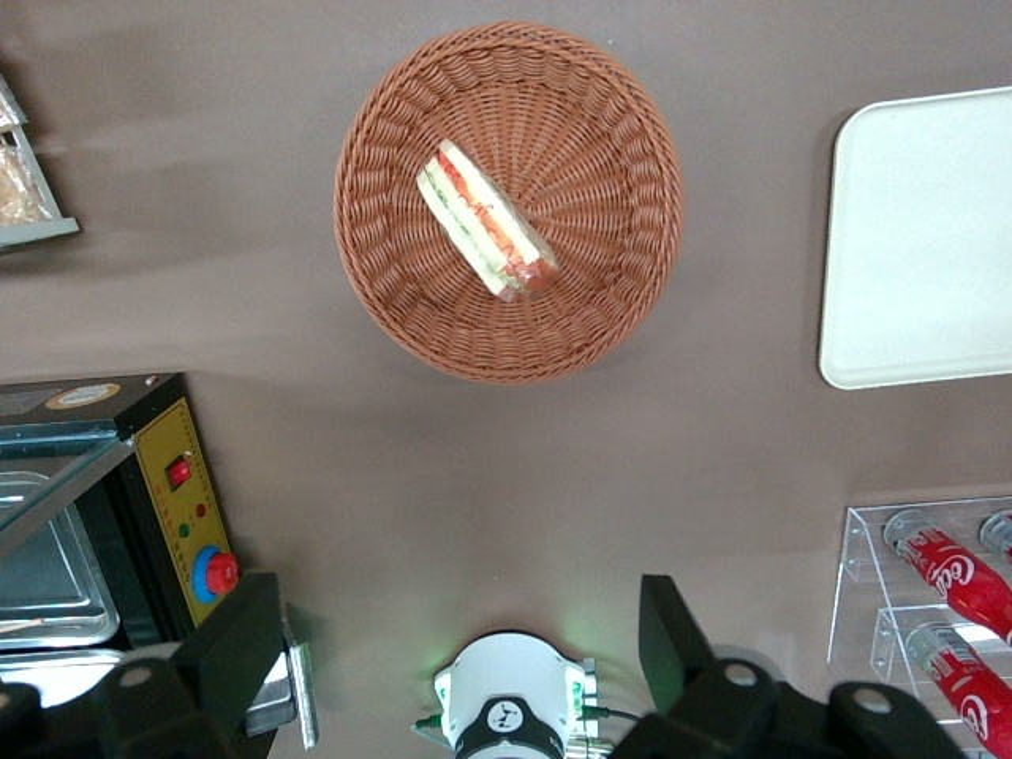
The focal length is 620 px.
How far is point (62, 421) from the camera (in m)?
0.521
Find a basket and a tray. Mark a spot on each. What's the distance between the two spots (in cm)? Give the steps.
Basket: at (397, 285), depth ≈ 56.7 cm
Tray: at (917, 237), depth ≈ 56.8 cm
Offset in the image plane ≈ 48.6 cm
Depth offset = 56.8 - 56.7 = 0.1 cm
Straight-line distance = √(offset in the image plane² + depth offset²) = √(48.6² + 0.1²) = 48.6 cm
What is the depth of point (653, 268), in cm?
52.9
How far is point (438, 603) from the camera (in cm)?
73.7
